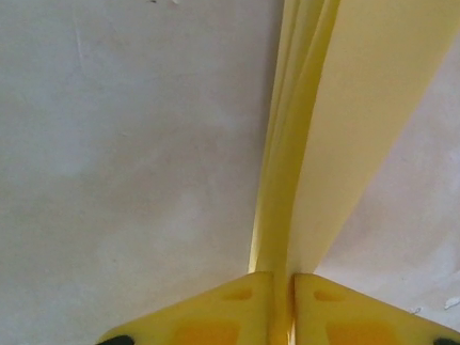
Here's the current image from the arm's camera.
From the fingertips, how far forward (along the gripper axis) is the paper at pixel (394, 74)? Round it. 0.02m
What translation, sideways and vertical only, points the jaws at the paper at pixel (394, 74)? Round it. right 0.02m, then up 0.05m
